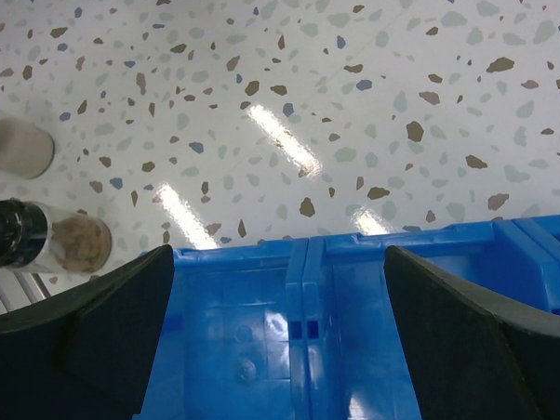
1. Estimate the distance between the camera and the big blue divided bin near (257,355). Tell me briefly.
0.343 meters, roughly.
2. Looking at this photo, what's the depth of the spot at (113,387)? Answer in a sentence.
That's 0.099 meters.
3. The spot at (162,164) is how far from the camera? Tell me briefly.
Estimated at 0.406 meters.
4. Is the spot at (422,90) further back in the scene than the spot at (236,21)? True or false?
False
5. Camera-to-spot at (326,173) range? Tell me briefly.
Around 0.364 meters.
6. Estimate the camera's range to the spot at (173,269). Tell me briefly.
Estimated at 0.153 meters.
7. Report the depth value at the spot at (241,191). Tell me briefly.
Approximately 0.380 meters.
